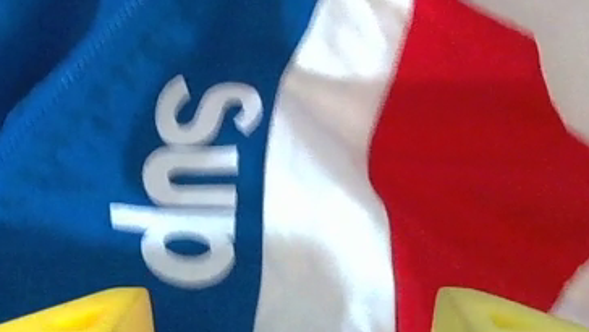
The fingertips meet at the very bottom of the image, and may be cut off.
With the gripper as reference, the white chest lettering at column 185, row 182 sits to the left.
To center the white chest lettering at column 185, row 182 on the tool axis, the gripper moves 4 centimetres to the left and 8 centimetres down.
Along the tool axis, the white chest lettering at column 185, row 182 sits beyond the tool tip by 15 centimetres.
